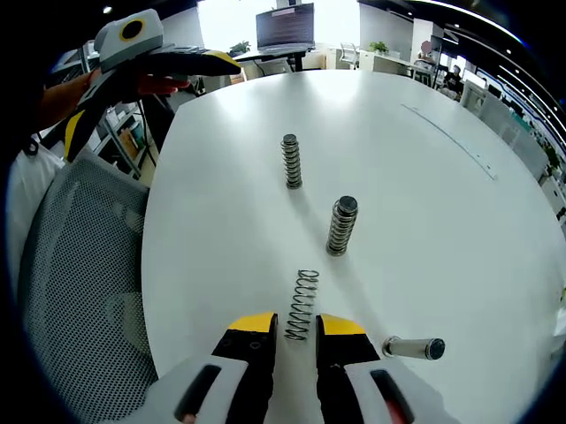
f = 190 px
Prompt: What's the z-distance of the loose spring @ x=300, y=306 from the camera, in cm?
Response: Roughly 12.8 cm.

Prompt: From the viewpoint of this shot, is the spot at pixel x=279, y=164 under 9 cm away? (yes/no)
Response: No

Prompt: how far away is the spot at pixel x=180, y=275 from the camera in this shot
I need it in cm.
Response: About 14.6 cm.

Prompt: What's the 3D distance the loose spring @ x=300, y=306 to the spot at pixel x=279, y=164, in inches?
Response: It's about 6.2 in.

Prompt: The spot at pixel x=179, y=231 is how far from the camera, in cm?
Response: The spot at pixel x=179, y=231 sits about 17.2 cm away.

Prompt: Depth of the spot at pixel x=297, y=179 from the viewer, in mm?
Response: It's about 183 mm away.

